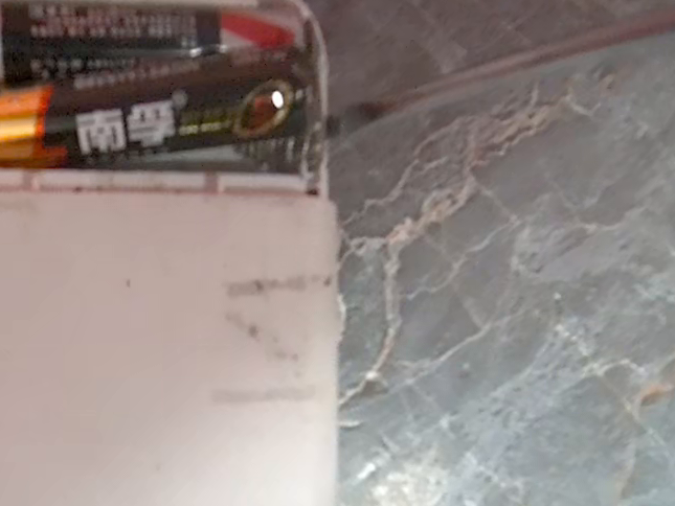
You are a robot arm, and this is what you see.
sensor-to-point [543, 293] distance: 129 millimeters
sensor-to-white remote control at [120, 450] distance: 78 millimeters
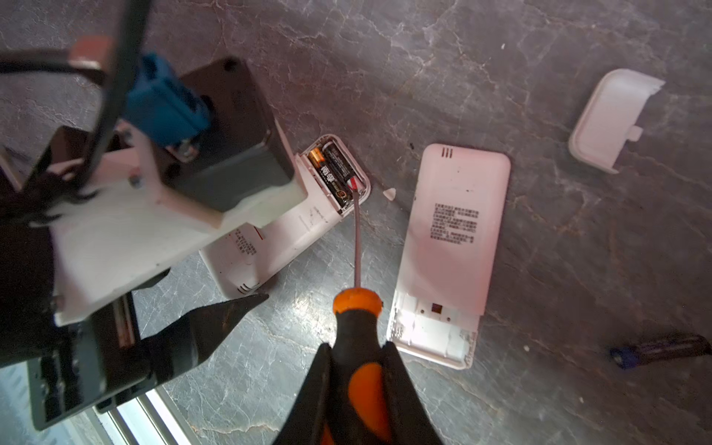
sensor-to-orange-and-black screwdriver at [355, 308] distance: 93 millimeters
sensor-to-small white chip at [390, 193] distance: 180 millimeters
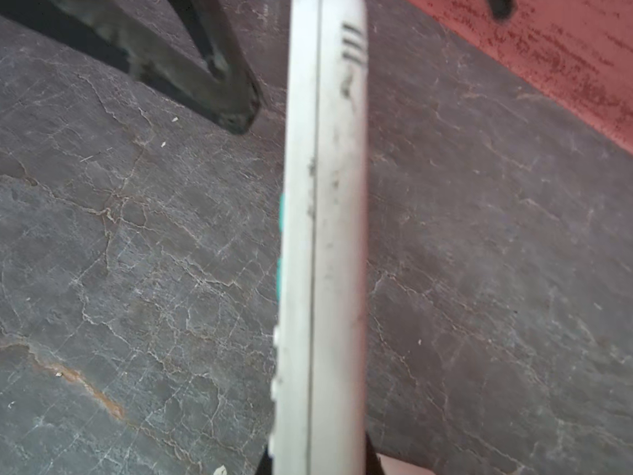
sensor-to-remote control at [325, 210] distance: 65 millimeters
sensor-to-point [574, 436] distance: 247 millimeters
